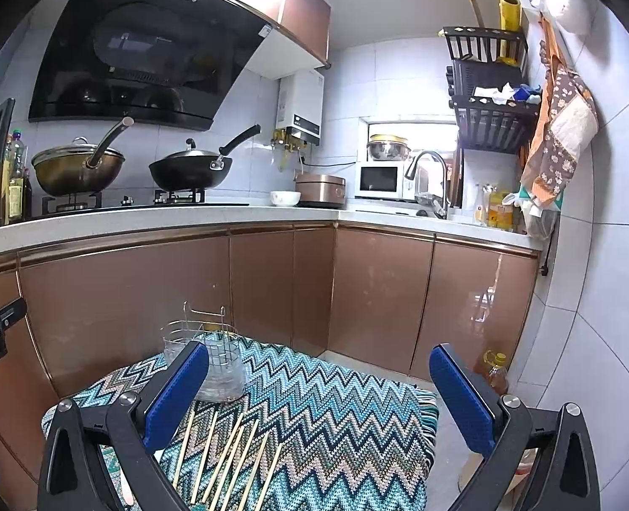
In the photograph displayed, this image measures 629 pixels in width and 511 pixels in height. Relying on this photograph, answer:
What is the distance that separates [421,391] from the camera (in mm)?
448

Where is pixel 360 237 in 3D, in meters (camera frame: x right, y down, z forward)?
(0.201, -0.078, 1.127)

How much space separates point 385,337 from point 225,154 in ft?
3.258

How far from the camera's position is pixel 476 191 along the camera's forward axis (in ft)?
4.133

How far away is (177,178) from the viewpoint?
0.757 metres

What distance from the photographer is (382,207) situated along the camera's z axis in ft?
5.235

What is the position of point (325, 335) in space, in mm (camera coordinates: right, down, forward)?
(52, 401, 1254)

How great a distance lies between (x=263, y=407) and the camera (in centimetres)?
40.0

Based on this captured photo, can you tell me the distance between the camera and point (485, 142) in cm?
107.7

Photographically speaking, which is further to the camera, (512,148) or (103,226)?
(512,148)

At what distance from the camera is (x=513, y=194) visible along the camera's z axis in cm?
77.2

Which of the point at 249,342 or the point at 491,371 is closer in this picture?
the point at 249,342

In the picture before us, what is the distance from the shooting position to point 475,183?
4.138 feet

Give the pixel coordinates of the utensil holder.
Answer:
(217, 361)

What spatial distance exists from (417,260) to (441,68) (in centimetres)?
134.3

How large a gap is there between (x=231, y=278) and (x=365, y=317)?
2.235 ft

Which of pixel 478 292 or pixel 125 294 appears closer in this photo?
pixel 125 294

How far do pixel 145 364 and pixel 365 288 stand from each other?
92.2cm
